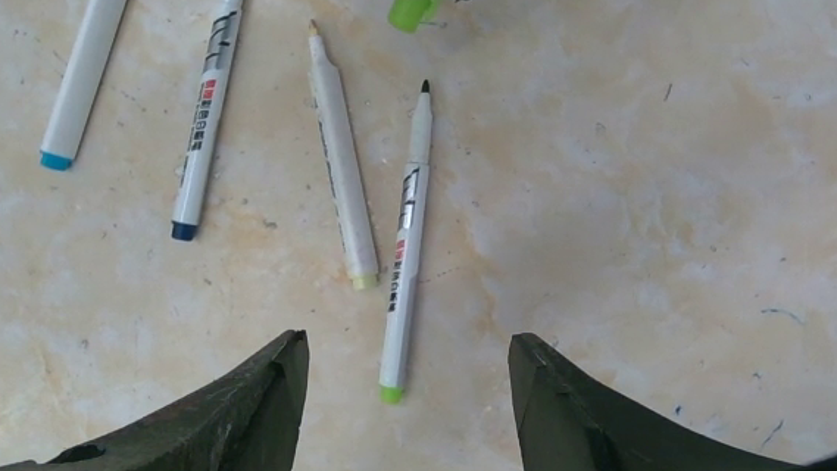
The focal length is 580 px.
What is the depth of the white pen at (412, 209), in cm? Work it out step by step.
Physical size ≈ 13.4 cm
Endpoints: (388, 402), (428, 83)
Apparent size = √((428 − 388)² + (402 − 83)²) = 321 px
Depth = focal length × physical size / apparent size = 580 × 13.4 / 321 = 24.2 cm
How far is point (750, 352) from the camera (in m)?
0.240
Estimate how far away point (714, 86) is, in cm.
23.4
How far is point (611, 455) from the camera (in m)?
0.076
